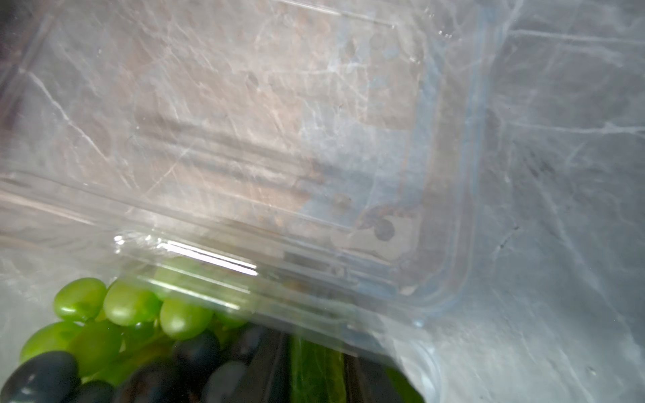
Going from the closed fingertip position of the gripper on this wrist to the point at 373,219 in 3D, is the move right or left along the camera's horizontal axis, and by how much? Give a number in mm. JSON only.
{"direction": "right", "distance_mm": 30}

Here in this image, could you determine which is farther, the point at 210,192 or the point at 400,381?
the point at 210,192

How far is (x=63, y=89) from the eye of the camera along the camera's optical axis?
0.412 feet

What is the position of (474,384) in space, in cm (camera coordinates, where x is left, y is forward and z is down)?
(-8.8, 12.4, 9.6)

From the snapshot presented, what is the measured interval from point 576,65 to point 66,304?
25.6 centimetres

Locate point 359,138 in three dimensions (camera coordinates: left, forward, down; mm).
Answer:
(-23, 117, -28)

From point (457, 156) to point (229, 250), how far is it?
12.9 cm

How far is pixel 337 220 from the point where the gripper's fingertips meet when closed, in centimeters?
4.8

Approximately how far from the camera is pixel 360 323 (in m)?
0.124

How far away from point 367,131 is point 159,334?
0.130 meters

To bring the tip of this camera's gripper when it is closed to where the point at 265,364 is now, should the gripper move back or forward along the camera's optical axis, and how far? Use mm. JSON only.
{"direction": "back", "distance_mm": 27}

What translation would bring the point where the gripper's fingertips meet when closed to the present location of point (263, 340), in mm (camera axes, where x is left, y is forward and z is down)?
(19, -17, -4)

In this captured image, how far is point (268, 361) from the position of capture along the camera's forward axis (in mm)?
69

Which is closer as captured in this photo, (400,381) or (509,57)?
(400,381)

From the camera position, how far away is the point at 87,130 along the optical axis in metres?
0.127

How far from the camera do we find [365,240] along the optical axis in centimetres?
12.1

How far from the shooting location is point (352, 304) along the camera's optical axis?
124mm

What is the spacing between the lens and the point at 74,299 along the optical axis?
0.332 ft

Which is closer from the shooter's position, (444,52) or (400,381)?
(400,381)

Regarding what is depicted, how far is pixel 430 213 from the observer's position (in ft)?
0.387

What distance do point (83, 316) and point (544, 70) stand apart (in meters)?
0.238

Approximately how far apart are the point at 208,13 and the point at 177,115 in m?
0.052

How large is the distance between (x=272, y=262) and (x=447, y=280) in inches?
3.70

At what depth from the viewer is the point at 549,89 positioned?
0.109 metres

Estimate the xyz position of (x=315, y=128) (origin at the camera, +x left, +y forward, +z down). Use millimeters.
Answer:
(0, 118, -33)
